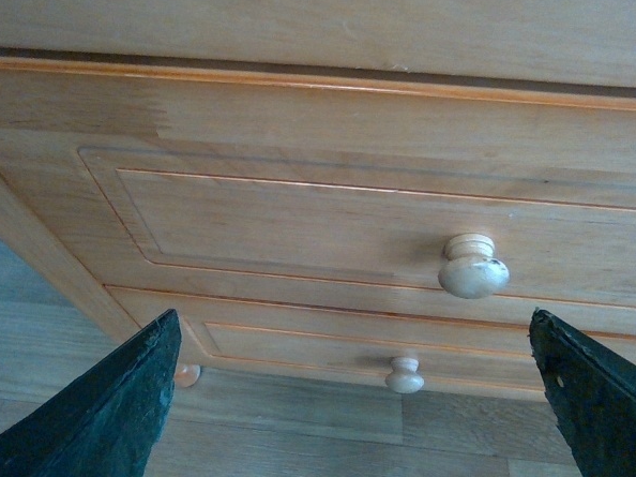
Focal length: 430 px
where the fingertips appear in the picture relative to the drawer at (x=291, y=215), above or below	Below
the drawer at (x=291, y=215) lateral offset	Left 0.016 m
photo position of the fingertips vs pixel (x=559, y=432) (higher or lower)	Higher
